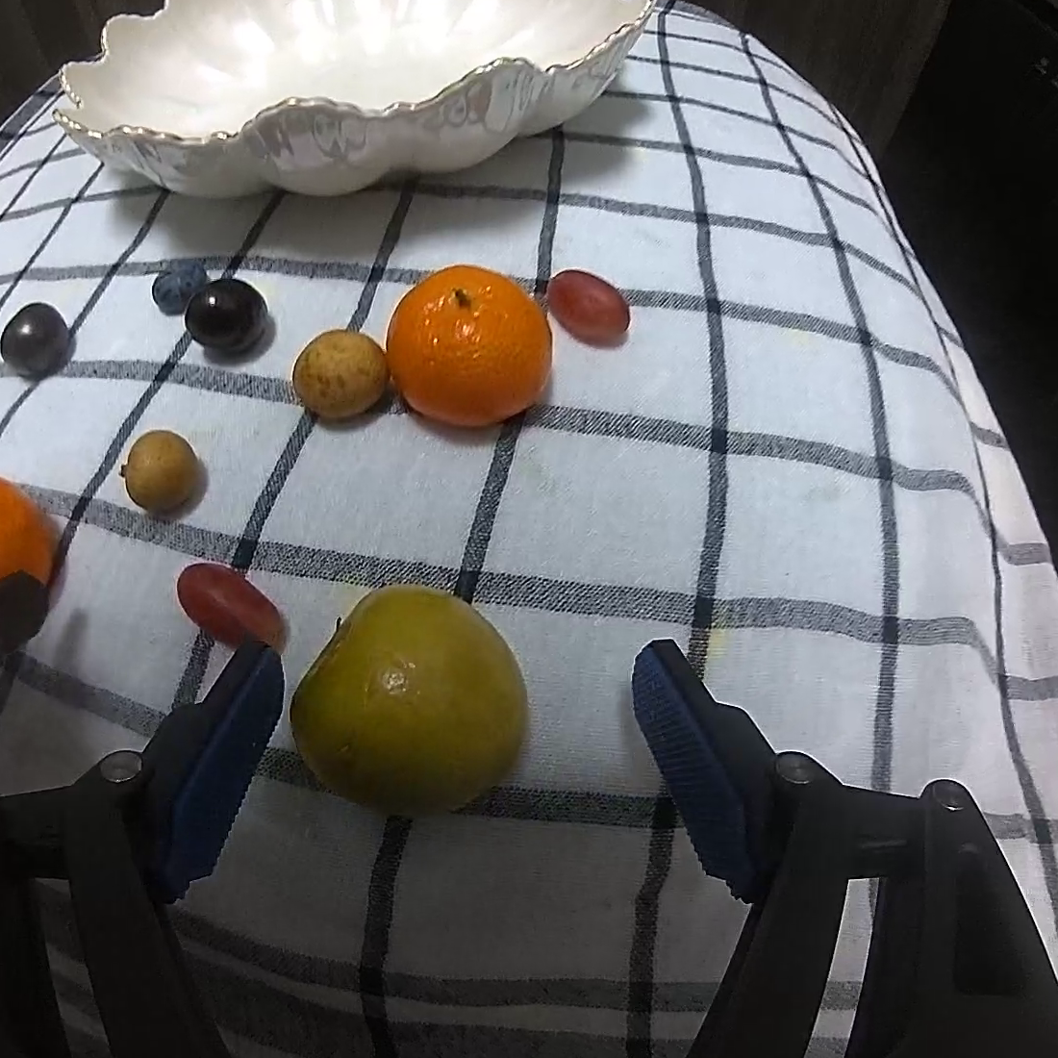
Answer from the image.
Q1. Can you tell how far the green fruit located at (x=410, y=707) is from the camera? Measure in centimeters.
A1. Approximately 9.9 centimeters

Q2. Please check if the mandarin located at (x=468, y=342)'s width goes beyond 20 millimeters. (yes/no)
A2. Yes

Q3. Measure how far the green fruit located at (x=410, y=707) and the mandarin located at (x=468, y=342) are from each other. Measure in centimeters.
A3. Approximately 9.1 centimeters

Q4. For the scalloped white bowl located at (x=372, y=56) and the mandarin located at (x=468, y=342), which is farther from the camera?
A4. The scalloped white bowl

